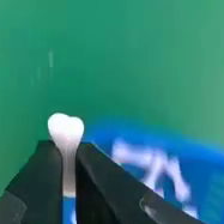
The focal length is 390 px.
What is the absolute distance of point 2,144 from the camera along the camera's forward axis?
0.200 meters

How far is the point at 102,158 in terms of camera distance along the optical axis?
96 millimetres

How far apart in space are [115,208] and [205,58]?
0.190m

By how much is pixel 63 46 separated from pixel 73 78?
0.72 inches

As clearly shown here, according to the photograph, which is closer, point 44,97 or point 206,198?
point 44,97

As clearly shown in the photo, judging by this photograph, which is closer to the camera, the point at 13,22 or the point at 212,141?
the point at 13,22

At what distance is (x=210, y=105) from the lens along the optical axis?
25.3 centimetres

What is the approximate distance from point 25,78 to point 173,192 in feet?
0.368

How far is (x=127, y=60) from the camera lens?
22.4 cm

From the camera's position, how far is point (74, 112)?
21.5cm

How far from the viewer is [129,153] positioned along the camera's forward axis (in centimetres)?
22.6

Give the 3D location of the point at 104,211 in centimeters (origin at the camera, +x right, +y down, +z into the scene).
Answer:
(-0.2, 1.8, 7.4)

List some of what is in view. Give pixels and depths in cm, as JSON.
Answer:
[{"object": "blue tray", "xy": [208, 189], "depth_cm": 24.4}]

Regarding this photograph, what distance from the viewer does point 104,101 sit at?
22.2cm

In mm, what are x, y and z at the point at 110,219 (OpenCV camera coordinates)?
(-1, 19, 70)

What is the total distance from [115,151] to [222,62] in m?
0.087

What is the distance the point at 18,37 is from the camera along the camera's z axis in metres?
0.194

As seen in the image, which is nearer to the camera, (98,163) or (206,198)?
(98,163)
